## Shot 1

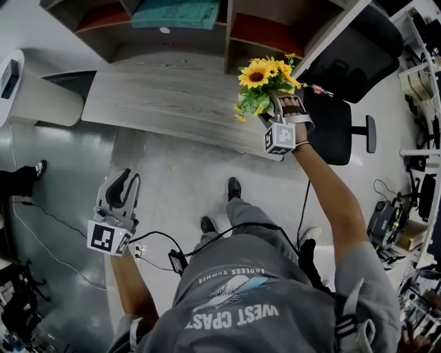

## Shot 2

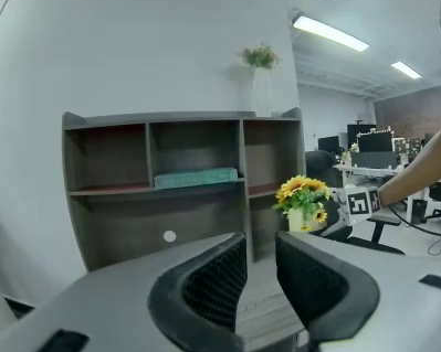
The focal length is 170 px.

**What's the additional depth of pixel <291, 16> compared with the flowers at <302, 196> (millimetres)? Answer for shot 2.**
662

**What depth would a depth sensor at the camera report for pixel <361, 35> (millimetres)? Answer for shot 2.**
1067

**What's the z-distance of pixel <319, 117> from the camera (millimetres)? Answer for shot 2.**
2613

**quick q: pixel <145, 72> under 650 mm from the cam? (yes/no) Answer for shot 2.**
yes

